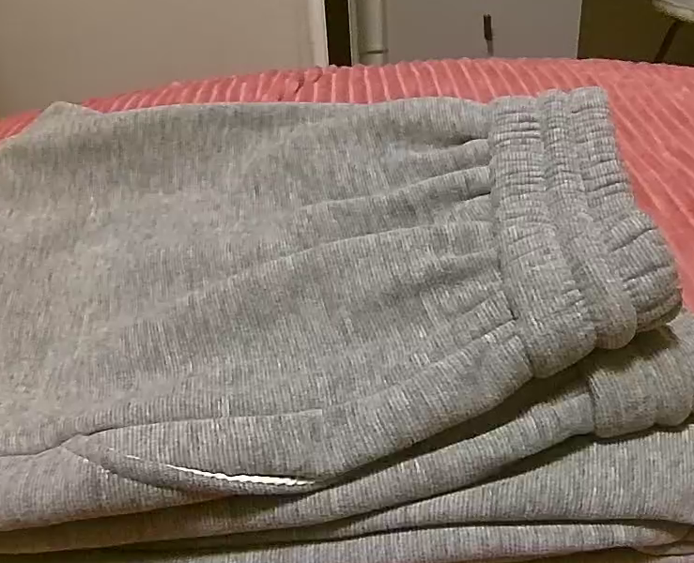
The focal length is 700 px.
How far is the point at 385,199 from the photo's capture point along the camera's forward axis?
258mm

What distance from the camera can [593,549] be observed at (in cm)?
17.8

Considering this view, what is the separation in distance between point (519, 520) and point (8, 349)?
19.0 centimetres

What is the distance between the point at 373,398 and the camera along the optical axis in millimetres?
193

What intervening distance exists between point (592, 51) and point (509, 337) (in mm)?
1439

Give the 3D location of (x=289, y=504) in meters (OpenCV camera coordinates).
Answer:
(-0.016, 0.059, 0.182)

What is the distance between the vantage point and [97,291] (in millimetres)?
260

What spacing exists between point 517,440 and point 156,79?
1888mm

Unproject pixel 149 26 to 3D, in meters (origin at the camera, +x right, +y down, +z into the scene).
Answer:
(-0.550, -0.709, 1.783)

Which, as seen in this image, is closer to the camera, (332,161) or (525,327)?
(525,327)

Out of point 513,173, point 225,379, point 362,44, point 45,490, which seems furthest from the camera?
point 362,44

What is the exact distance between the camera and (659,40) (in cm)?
143.9

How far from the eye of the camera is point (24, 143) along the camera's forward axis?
31.5 cm

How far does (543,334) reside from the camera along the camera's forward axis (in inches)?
7.37

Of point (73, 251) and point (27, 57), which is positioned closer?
point (73, 251)

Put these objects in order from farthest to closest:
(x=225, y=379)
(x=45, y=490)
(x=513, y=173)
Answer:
(x=513, y=173) > (x=225, y=379) > (x=45, y=490)

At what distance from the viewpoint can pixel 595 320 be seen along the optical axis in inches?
7.32

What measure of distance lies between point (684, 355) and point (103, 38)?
191.0cm

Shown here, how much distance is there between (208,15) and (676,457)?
6.014ft

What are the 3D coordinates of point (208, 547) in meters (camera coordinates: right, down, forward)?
(-0.042, 0.074, 0.188)

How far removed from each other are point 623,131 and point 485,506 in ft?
1.09

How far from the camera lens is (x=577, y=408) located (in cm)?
19.3
